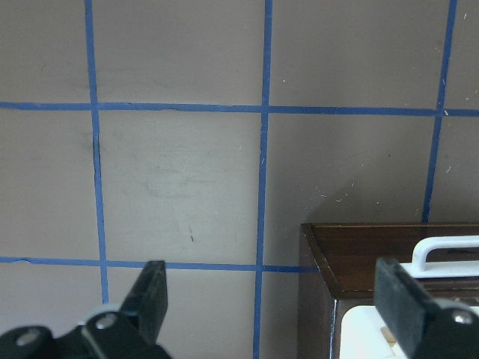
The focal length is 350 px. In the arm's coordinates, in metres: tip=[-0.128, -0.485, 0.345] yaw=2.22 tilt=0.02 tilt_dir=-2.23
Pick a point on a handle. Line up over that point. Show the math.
Handle: at (465, 268)
Where the gripper would land: (260, 161)
Gap right in the image ~ 0.205 m
Gap up in the image ~ -0.092 m
Image right, in the arm's axes = (cos(yaw), sin(yaw)) = (cos(2.22), sin(2.22)) = (-0.605, 0.797)
Image up, in the arm's axes = (-sin(yaw), cos(yaw)) = (-0.797, -0.605)
Move = gap right * image right + gap up * image up = 0.205 * (-0.605, 0.797) + (-0.092) * (-0.797, -0.605) = (-0.051, 0.219) m
New position = tip + move = (-0.128, -0.485) + (-0.051, 0.219) = (-0.179, -0.266) m
Distance to move = sqrt((-0.051)**2 + 0.219**2) = 0.225 m
Already lined up (within 0.02 m)? 0.225 >= 0.02, so no
